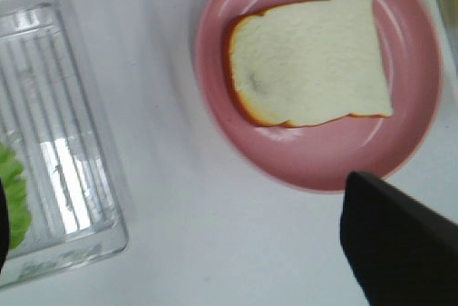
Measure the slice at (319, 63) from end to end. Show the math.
Physical size: about 12.9 cm
Edges: (231, 80), (380, 52)
Apparent size = sqrt((380 - 231)^2 + (80 - 52)^2) = 152 px
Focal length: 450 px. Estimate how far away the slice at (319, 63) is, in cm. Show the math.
Depth = focal length * physical size / apparent size = 450 * 12.9 / 152 = 38.2 cm
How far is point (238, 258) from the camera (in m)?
0.38
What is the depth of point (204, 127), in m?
0.38
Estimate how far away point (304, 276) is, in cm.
38.4
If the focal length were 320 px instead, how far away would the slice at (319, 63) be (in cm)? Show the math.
Depth = focal length * physical size / apparent size = 320 * 12.9 / 152 = 27.2 cm
